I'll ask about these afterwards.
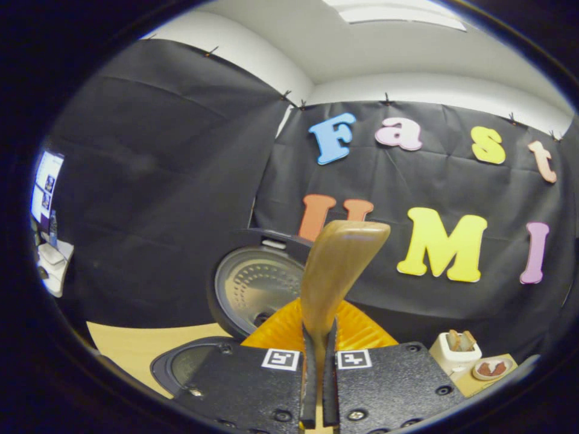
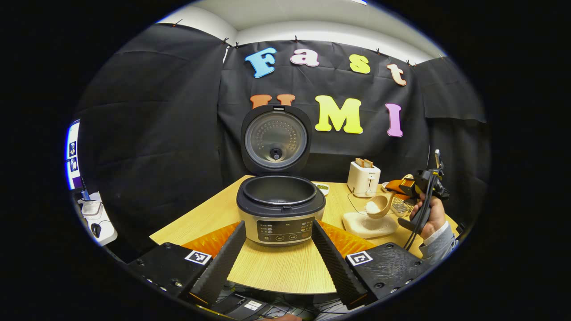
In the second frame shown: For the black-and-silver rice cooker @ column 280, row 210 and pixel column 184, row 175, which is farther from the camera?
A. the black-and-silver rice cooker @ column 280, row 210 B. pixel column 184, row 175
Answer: B
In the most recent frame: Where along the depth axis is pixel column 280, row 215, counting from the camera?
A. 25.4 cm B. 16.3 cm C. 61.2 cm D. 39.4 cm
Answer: A
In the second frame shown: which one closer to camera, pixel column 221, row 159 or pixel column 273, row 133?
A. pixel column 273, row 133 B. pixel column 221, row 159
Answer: A
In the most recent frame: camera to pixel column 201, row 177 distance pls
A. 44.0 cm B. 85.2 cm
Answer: B
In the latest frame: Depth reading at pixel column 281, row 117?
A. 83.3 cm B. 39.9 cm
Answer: B
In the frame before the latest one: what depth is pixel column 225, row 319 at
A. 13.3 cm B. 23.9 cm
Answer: B
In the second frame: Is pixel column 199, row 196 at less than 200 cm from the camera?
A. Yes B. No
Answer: A
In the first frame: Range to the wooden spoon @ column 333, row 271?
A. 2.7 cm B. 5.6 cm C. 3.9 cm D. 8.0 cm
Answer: D
